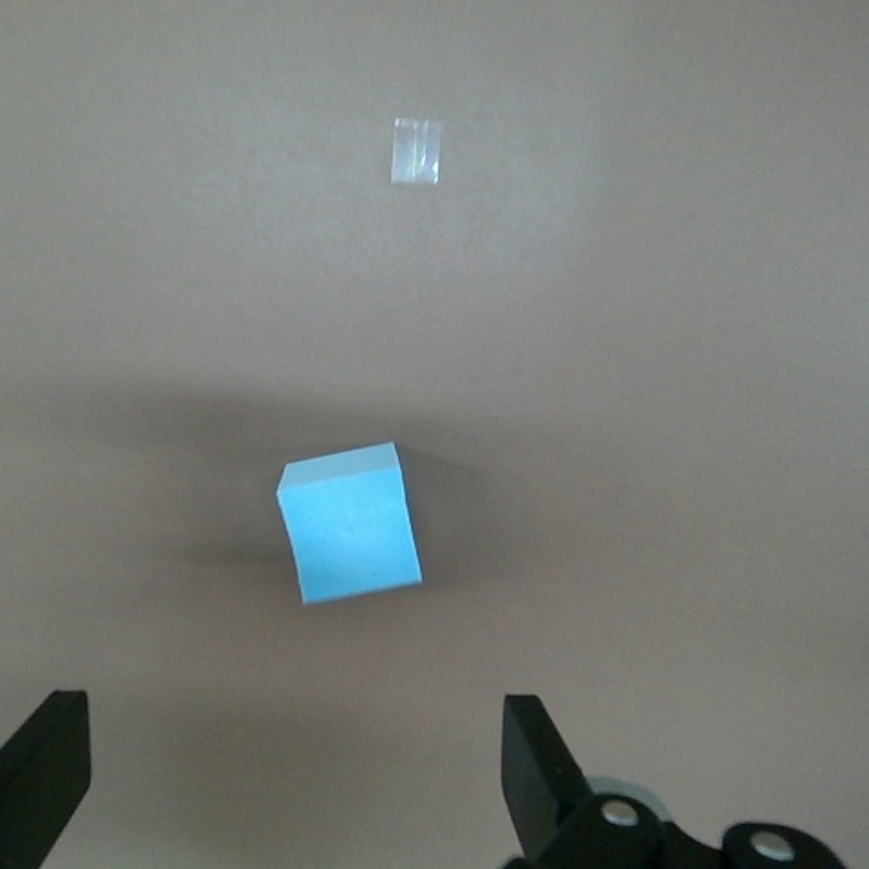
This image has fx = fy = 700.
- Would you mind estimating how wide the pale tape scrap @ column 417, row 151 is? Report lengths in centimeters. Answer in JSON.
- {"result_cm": 2.5}
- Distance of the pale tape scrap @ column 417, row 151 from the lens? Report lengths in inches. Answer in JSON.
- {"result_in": 14.1}
